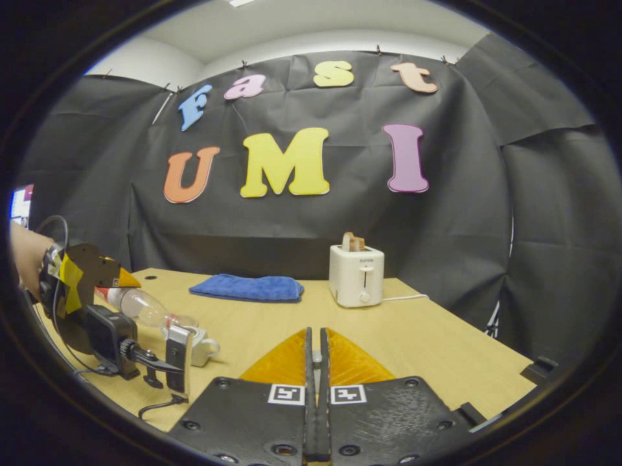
> Quick one: the spot at pixel (212,312) nearer the lens than the spot at pixel (239,109)? (yes/no)
yes
> How far away does the spot at pixel (248,351) sit from the point where this was shot?
about 0.315 meters
> Who's farther from the camera here, the table at pixel (433,336) or the teapot at pixel (201,346)?
the table
> Is the spot at pixel (232,294) nearer the camera than the spot at pixel (247,355) is? (yes/no)
no
> If I'm looking through this camera, how far away is the spot at pixel (260,88)?
about 0.828 meters
> Estimate how far from the lens the spot at pixel (234,285) is.
about 0.639 meters
